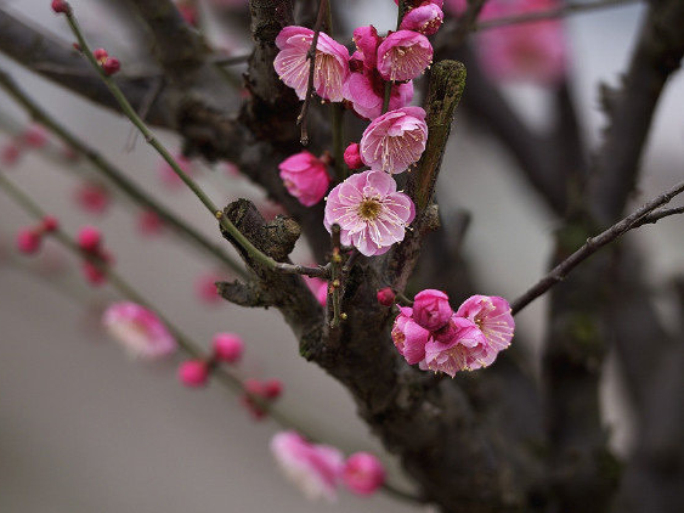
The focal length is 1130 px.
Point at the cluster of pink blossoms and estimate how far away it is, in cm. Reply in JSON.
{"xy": [452, 332], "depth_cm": 29.6}
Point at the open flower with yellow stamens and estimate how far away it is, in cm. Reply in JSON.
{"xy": [369, 212], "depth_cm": 29.7}
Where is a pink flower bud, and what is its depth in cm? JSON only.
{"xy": [305, 178], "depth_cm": 32.9}
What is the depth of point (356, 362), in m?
0.35
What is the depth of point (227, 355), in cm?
46.8
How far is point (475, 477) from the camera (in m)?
0.43
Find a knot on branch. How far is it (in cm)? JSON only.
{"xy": [263, 230], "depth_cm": 30.8}
